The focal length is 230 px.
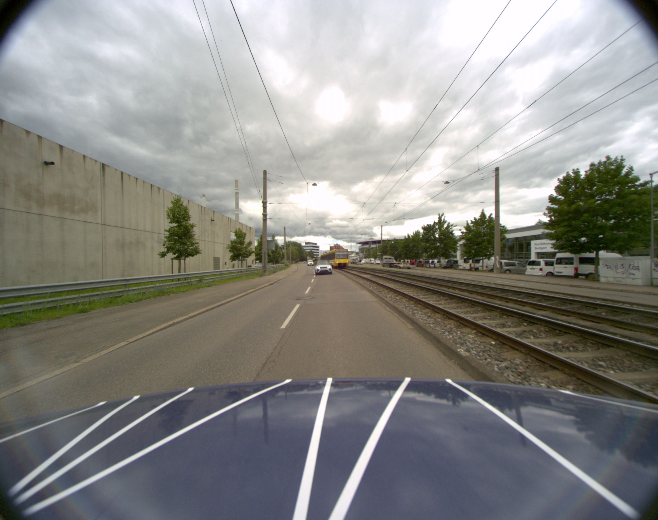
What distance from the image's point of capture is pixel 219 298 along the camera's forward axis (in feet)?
34.6

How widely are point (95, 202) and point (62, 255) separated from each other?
353 cm

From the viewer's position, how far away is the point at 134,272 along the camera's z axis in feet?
52.1

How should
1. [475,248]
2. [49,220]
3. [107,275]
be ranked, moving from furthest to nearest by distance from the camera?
[475,248] > [107,275] > [49,220]

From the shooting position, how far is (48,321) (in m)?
6.42

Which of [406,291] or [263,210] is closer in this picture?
[406,291]

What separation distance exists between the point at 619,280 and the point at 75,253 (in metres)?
30.6

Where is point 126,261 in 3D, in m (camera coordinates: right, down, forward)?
(-13.44, -0.09, 15.24)

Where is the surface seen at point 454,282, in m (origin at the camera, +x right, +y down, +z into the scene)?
(7.68, 1.20, 14.28)

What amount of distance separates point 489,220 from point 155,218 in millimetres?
34740

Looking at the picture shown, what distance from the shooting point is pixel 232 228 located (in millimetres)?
32174

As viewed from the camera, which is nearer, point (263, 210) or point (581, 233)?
point (581, 233)

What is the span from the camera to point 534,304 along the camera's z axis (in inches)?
323

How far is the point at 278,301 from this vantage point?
10.0 meters

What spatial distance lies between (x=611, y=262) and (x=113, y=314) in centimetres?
2503

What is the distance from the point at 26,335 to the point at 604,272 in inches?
1019

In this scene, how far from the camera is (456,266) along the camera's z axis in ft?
130

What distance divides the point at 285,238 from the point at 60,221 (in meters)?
60.9

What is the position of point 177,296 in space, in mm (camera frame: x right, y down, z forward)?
(-7247, 1628, 10933)

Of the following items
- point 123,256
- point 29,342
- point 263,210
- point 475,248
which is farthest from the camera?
point 475,248

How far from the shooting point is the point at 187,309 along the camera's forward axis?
8.27 metres

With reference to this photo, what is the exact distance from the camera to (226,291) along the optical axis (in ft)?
42.4

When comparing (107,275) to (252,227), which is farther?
(252,227)
